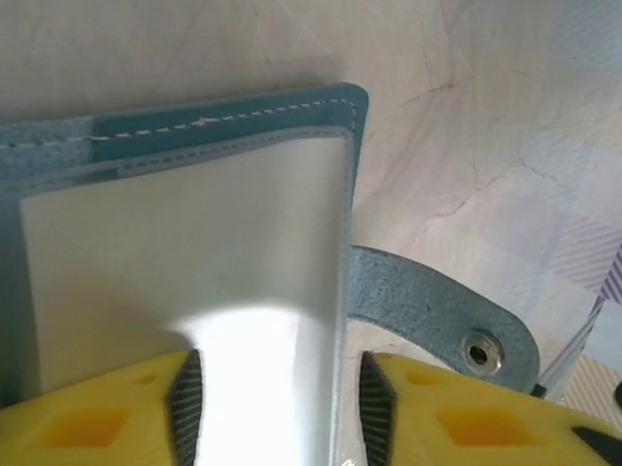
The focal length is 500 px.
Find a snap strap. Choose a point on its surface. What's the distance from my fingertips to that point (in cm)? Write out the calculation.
Where the fingertips would meet: at (281, 377), depth ~ 9.3 cm
Snap strap: at (435, 320), depth ~ 11.4 cm
Forward = object depth - fingertip depth = 11.4 - 9.3 = 2.1 cm
Right of the fingertips ~ 3.6 cm
Down from the fingertips ~ -0.5 cm
Straight-line distance = sqrt(forward**2 + right**2 + down**2) = sqrt(2.1**2 + 3.6**2 + (-0.5)**2) = 4.2 cm
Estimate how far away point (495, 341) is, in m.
0.107
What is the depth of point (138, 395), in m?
0.072
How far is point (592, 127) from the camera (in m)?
0.266
